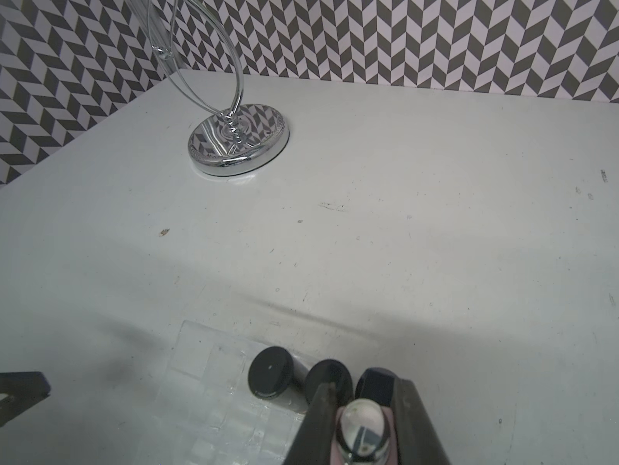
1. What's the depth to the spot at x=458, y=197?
Roughly 283 mm
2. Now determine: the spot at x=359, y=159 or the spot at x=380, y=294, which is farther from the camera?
The spot at x=359, y=159
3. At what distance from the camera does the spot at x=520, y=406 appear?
Roughly 158 mm
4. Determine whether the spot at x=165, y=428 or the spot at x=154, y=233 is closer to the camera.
The spot at x=165, y=428
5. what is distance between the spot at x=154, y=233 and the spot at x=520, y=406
Roughly 403 mm
